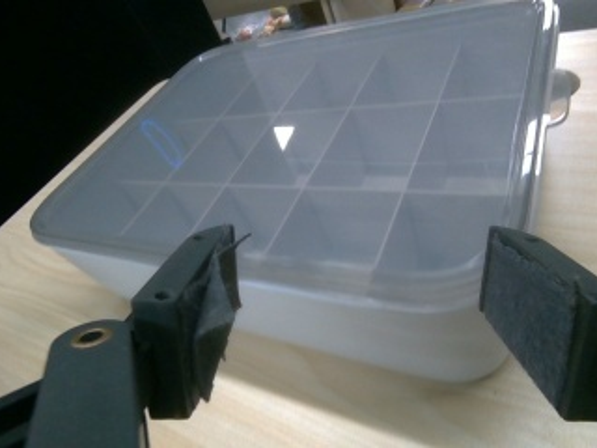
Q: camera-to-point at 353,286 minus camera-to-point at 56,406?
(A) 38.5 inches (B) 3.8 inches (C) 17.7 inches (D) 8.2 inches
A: (B)
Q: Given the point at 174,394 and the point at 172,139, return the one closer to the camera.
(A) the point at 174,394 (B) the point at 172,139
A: (A)
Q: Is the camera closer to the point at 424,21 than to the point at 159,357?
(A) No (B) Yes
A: (A)
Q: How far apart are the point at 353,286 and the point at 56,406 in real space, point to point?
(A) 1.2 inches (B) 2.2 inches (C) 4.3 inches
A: (C)
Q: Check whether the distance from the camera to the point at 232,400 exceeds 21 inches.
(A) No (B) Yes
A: (A)
